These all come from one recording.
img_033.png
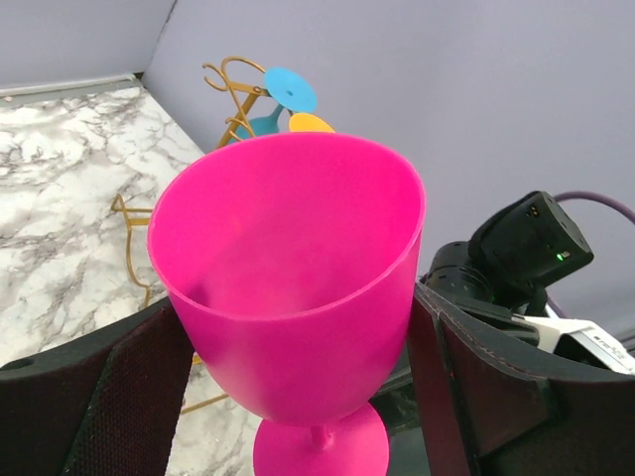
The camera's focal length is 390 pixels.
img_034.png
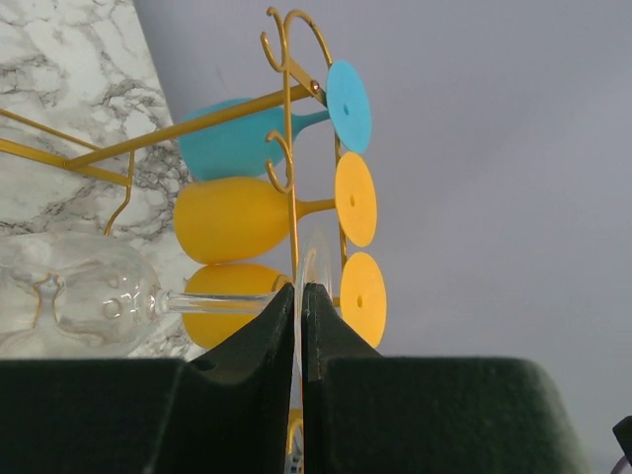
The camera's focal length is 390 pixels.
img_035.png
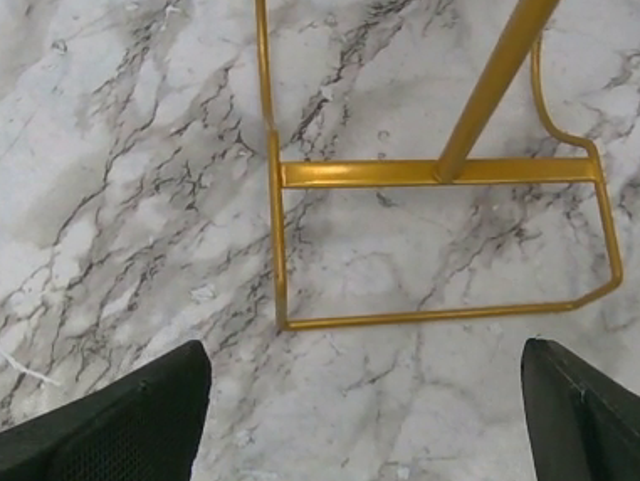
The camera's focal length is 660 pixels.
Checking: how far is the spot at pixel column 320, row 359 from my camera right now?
around 30.7 centimetres
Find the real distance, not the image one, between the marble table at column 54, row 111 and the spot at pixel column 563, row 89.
around 26.5 centimetres
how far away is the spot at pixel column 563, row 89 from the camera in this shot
around 36.0 centimetres
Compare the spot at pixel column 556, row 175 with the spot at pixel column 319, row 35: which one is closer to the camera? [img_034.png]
the spot at pixel column 319, row 35
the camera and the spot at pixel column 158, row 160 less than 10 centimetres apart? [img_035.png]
no
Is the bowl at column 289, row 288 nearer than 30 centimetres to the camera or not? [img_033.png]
yes
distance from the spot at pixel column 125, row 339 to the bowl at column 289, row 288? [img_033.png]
around 8.9 centimetres
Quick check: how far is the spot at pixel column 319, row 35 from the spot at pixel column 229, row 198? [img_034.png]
around 14.8 centimetres
